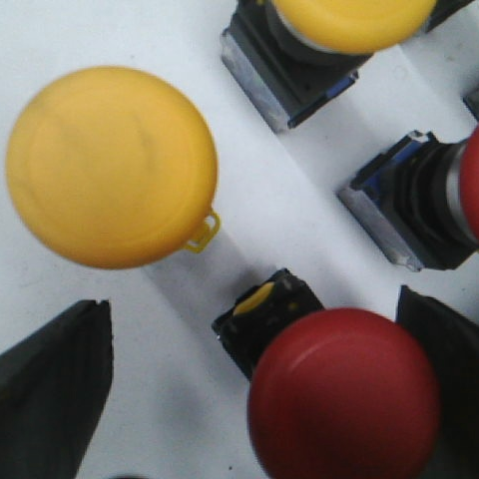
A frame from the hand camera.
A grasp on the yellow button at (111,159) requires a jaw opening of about 3.7 centimetres.
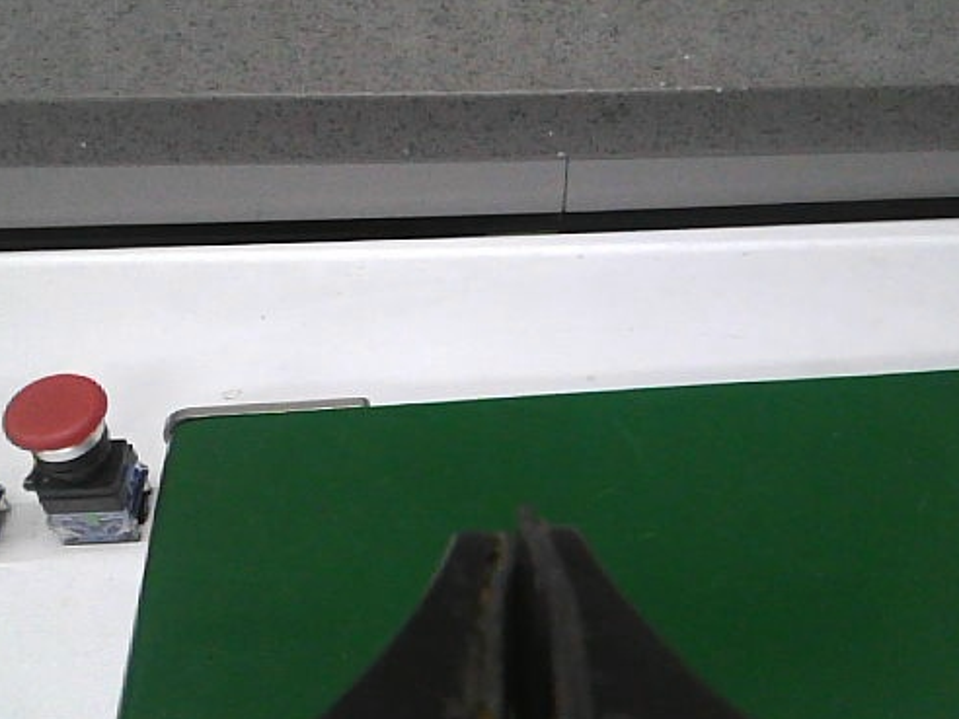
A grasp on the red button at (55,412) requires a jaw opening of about 3.7 centimetres.
